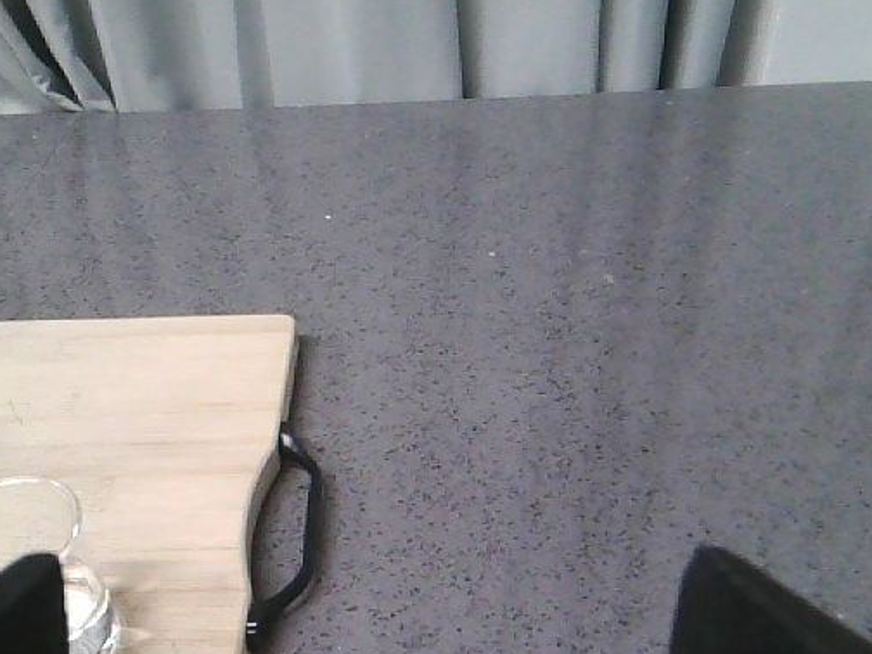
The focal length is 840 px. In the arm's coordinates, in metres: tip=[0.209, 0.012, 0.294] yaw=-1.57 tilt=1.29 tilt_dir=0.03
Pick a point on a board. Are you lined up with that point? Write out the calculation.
Board: pixel (154, 414)
Going straight down, the gripper lands: below the picture
Gap right in the picture ≈ -0.121 m
Gap up in the picture ≈ 0.235 m
Picture right, in the arm's axes = (cos(yaw), sin(yaw)) = (cos(-1.57), sin(-1.57)) = (0.001, -1.000)
Picture up, in the arm's axes = (-sin(yaw), cos(yaw)) = (1.000, 0.001)
Move = gap right * picture right + gap up * picture up = -0.121 * (0.001, -1.000) + 0.235 * (1.000, 0.001) = (0.235, 0.121) m
Target = tip + move = (0.209, 0.012) + (0.235, 0.121) = (0.444, 0.133) m
Distance to move = sqrt(0.235^2 + 0.121^2) = 0.264 m
Lined up (within 0.02 m)? 0.264 >= 0.02, so no
